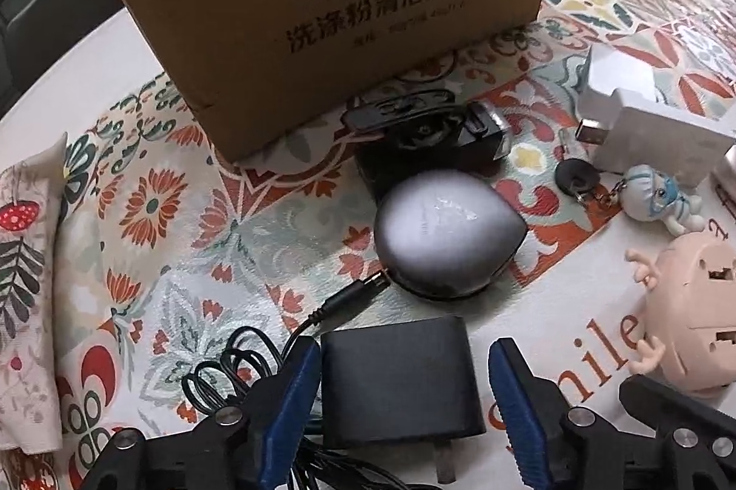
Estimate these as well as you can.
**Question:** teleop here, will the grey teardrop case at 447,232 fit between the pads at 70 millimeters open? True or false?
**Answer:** true

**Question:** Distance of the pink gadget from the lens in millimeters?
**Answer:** 107 millimeters

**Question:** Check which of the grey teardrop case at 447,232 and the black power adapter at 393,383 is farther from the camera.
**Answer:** the grey teardrop case

